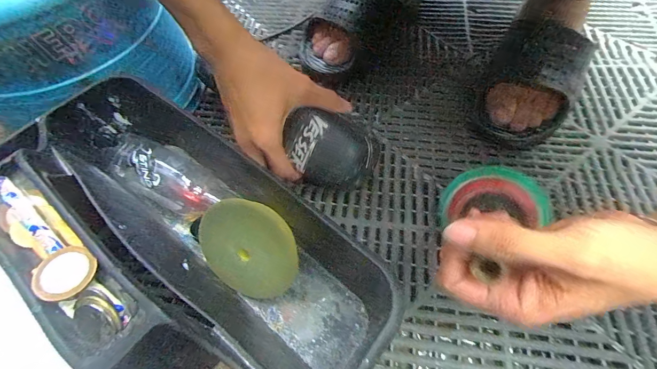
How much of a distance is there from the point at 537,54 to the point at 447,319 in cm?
32.2

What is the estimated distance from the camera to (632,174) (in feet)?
1.243

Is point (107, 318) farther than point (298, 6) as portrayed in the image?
No

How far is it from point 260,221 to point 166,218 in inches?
5.75

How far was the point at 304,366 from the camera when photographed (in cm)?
29.1

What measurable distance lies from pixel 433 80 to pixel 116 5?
0.395 metres

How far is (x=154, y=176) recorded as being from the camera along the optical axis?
33.0cm

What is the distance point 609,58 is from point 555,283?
47.7 cm

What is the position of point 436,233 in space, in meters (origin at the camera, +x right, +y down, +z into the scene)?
(0.118, 0.054, 0.354)

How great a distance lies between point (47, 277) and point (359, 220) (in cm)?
27.0

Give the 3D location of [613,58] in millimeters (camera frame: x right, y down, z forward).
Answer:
(420, -185, 477)

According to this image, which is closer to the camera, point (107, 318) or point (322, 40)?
point (107, 318)

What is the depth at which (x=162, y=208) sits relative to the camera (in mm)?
375

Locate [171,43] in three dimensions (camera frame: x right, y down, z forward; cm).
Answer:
(-19.4, -17.4, 40.0)

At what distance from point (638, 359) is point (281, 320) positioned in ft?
1.050

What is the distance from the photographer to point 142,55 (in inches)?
14.13

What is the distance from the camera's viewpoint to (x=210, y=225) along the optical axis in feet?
0.986

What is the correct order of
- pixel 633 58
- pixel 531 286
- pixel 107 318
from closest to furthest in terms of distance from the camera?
pixel 107 318 → pixel 531 286 → pixel 633 58

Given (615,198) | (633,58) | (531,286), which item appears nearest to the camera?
(531,286)

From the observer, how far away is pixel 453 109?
436 mm

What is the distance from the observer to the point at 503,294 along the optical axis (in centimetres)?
19.6

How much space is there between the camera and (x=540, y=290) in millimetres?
184
